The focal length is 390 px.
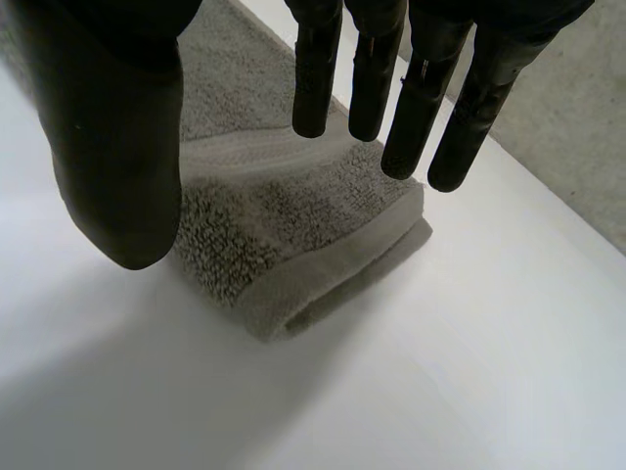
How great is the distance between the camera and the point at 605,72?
20.75 inches

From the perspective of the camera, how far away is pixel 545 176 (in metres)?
0.60

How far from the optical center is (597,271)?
44.8 cm

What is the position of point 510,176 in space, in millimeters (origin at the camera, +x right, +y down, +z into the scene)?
(281, -77, 537)

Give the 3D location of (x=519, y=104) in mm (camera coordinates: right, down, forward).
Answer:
(329, -199, 597)

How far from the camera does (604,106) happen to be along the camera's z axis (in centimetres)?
53.7

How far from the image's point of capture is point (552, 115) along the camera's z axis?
1.891 feet

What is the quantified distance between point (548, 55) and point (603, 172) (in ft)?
0.62

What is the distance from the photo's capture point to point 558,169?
0.59 metres

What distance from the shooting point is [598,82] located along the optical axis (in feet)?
1.75

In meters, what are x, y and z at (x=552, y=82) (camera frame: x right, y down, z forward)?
(0.360, -0.221, 0.566)

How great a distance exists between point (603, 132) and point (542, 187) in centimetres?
10.5

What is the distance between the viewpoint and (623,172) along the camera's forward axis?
544mm

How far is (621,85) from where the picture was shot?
1.708 ft
